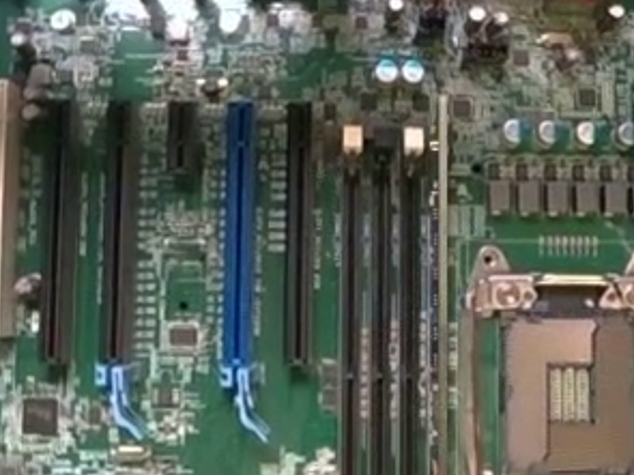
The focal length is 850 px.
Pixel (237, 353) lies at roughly 29 centimeters from the camera.
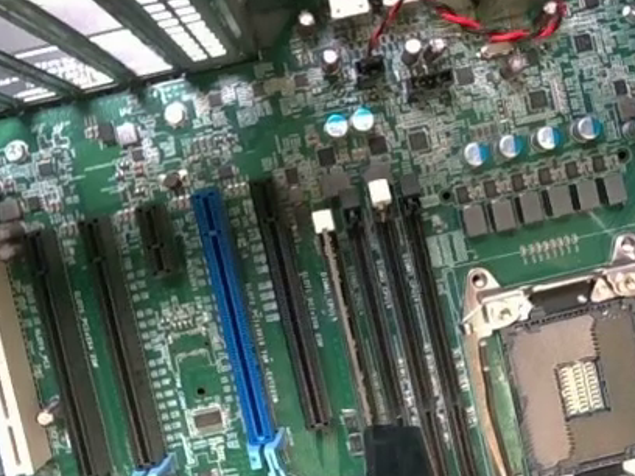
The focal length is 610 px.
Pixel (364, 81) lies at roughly 22 centimeters from the camera.
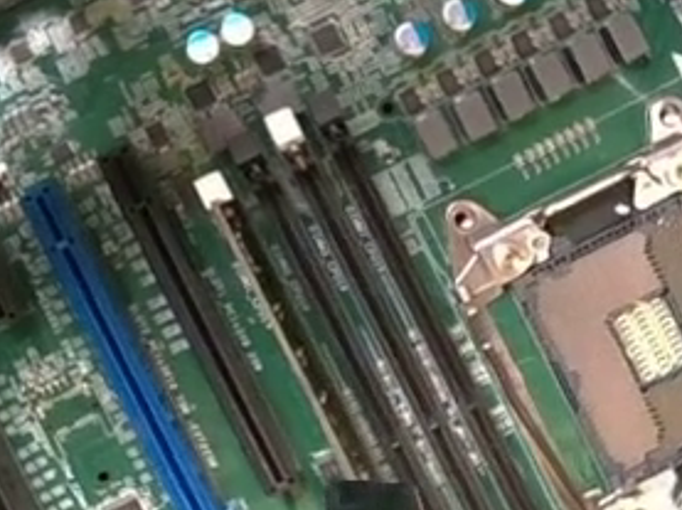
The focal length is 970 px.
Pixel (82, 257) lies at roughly 23 centimeters from the camera.
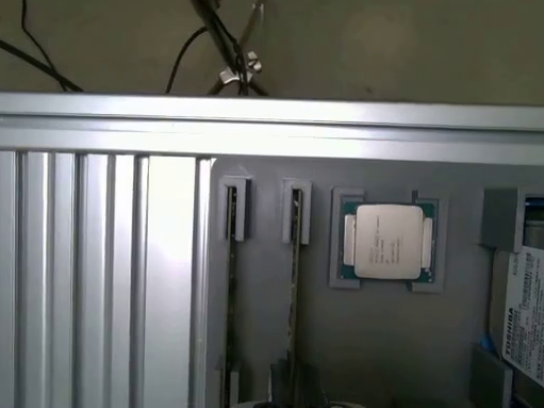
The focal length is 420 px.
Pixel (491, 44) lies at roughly 109 centimeters from the camera.
